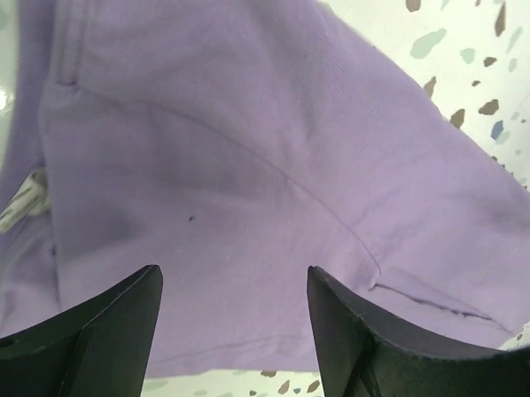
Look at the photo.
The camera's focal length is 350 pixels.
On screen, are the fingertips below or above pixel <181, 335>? In the photo, the fingertips are above pixel <181, 335>.
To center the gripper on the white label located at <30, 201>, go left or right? Confirmed: left.
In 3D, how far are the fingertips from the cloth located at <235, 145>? It measures 0.065 metres.
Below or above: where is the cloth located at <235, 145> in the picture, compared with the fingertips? In the picture, the cloth located at <235, 145> is above the fingertips.
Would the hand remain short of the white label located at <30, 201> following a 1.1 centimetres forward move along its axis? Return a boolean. true
